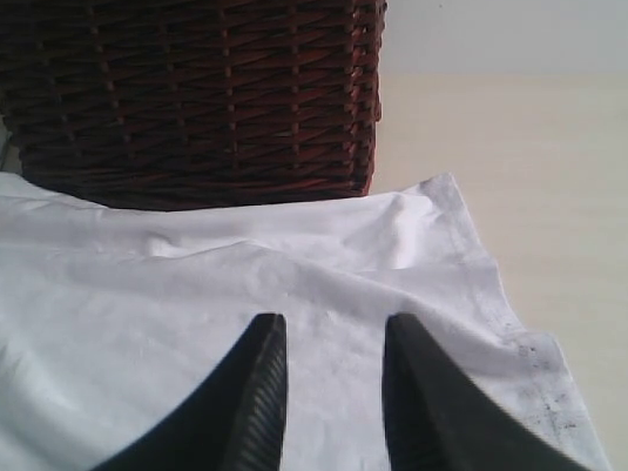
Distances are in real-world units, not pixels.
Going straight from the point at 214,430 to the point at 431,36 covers 0.653 m.
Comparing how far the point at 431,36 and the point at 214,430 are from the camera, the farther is the point at 431,36.
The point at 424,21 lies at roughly 0.647 m from the camera.
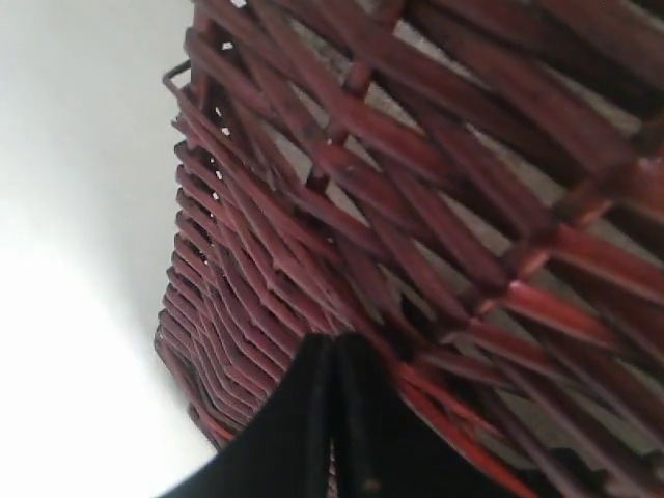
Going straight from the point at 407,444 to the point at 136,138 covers 0.379 m.
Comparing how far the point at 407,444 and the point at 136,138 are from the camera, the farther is the point at 136,138.
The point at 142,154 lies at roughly 0.395 m from the camera.
